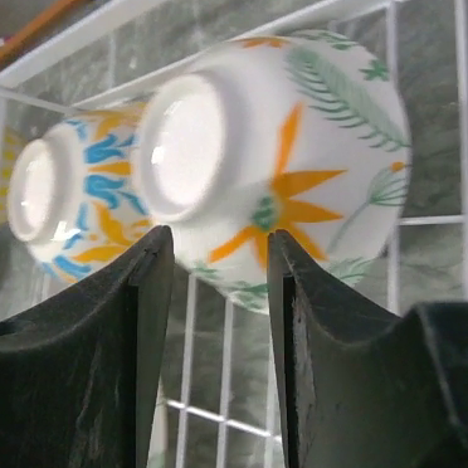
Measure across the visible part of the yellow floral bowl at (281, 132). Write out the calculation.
Actual size ≈ 9.8 cm
Opposite edges: (149, 208), (406, 126)
Size in pixels = sqrt((406 - 149)^2 + (208 - 126)^2) = 270 px
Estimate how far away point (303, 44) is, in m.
0.181
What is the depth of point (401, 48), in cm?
23.3
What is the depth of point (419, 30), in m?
0.228
